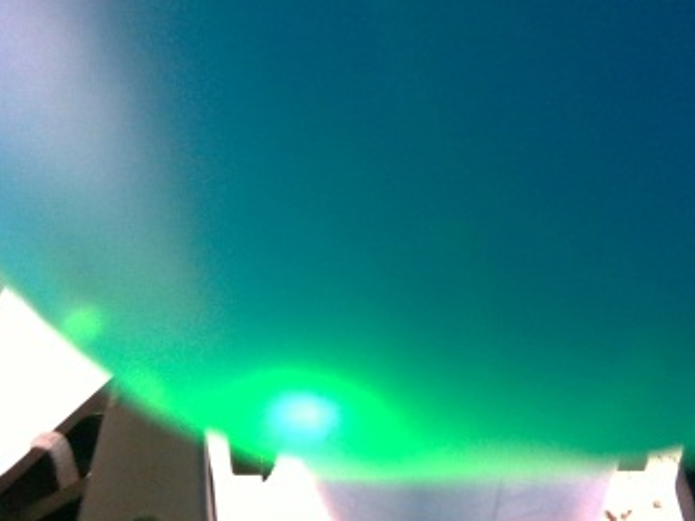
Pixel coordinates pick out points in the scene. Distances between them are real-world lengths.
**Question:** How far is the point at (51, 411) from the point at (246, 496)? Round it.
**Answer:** Roughly 3 inches.

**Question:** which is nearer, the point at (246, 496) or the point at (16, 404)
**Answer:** The point at (246, 496).

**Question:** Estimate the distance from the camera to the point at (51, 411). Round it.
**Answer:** Roughly 7 inches.

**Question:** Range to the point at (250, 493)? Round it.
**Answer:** Roughly 6 inches.

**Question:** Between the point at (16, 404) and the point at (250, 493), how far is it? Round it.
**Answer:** Roughly 4 inches.

